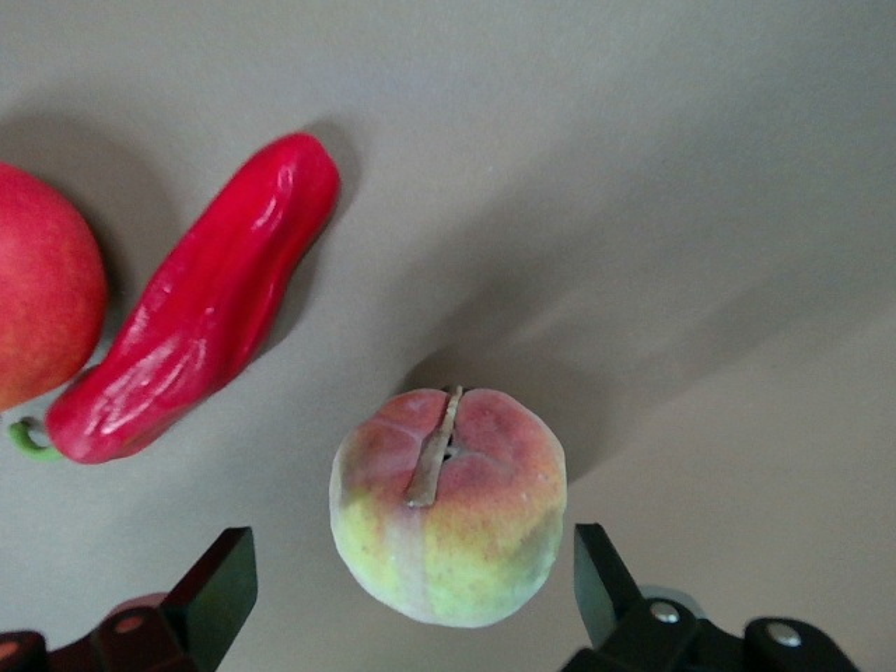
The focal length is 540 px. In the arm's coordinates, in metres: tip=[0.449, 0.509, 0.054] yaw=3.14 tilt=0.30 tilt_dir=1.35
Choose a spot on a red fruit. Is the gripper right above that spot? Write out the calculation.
Red fruit: pixel (42, 289)
Going straight down, the gripper lands at: (415, 535)
Gap right in the image: about -0.105 m
Gap up in the image: about 0.073 m
Image right, in the arm's axes = (cos(yaw), sin(yaw)) = (cos(3.14), sin(3.14)) = (-1.000, 0.002)
Image up, in the arm's axes = (-sin(yaw), cos(yaw)) = (-0.002, -1.000)
Move = gap right * image right + gap up * image up = -0.105 * (-1.000, 0.002) + 0.073 * (-0.002, -1.000) = (0.105, -0.073) m
Target = tip + move = (0.449, 0.509) + (0.105, -0.073) = (0.554, 0.436) m
Length of the move = sqrt(0.105^2 + (-0.073)^2) = 0.128 m
Lined up (within 0.02 m)? 0.128 >= 0.02, so no
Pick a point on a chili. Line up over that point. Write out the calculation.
Chili: pixel (205, 336)
Going straight down, the gripper lands at: (415, 535)
Gap right in the image: about -0.061 m
Gap up in the image: about 0.059 m
Image right, in the arm's axes = (cos(yaw), sin(yaw)) = (cos(3.14), sin(3.14)) = (-1.000, 0.002)
Image up, in the arm's axes = (-sin(yaw), cos(yaw)) = (-0.002, -1.000)
Move = gap right * image right + gap up * image up = -0.061 * (-1.000, 0.002) + 0.059 * (-0.002, -1.000) = (0.061, -0.059) m
Target = tip + move = (0.449, 0.509) + (0.061, -0.059) = (0.510, 0.450) m
Length of the move = sqrt(0.061^2 + (-0.059)^2) = 0.085 m
Already lined up (within 0.02 m)? 0.085 >= 0.02, so no
